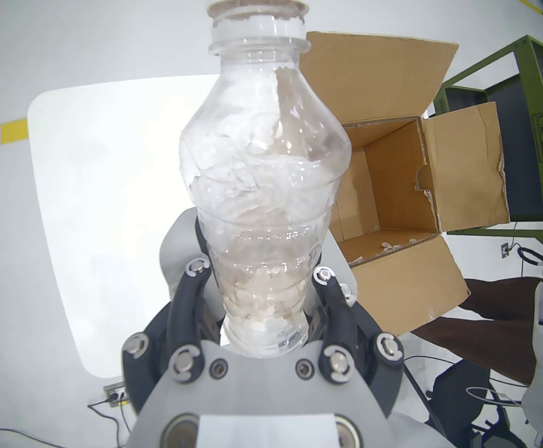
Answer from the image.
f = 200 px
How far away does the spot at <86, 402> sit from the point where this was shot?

74.6 centimetres

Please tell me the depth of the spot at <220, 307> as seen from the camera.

9.9 centimetres

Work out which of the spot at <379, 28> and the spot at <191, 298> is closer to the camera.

The spot at <191, 298>

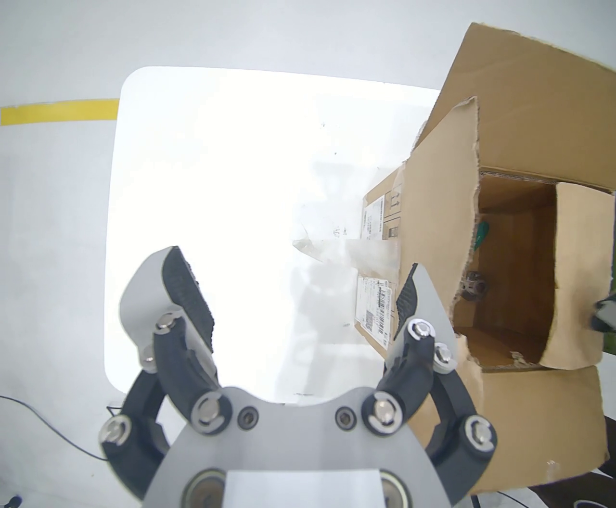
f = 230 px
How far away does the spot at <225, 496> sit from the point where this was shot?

4.3 centimetres

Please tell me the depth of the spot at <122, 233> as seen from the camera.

39.1 centimetres

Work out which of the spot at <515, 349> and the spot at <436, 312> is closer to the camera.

The spot at <436, 312>

